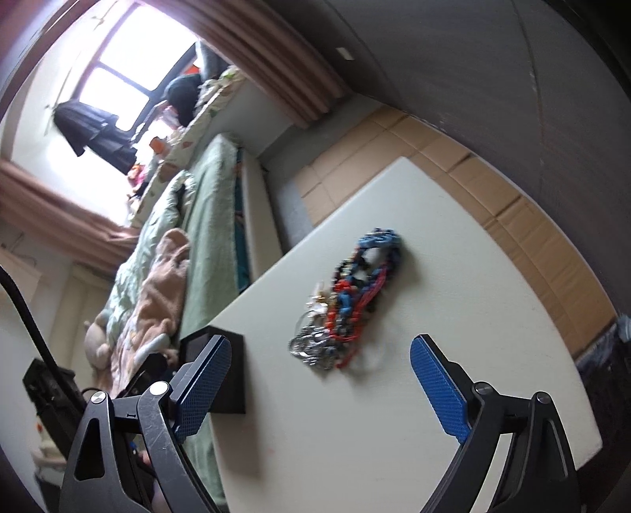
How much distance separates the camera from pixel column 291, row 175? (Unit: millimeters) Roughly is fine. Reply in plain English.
I'd say 1343 mm.
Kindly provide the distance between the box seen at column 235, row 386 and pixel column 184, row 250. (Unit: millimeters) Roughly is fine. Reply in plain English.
Straight line: 490 mm.
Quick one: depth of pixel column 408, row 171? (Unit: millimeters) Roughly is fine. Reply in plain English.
246 mm from the camera.
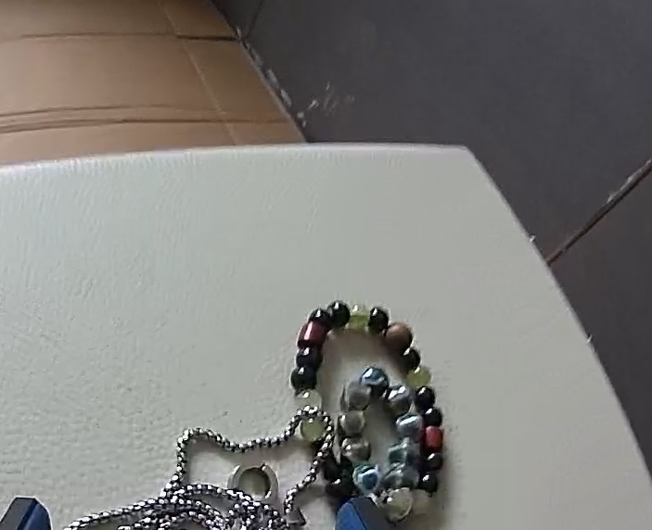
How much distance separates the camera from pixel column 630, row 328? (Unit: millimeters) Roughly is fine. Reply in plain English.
I'd say 558 mm.
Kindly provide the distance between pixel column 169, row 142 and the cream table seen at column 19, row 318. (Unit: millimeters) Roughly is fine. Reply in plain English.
Straight line: 756 mm.
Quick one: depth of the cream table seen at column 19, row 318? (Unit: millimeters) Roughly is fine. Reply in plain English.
139 mm from the camera.
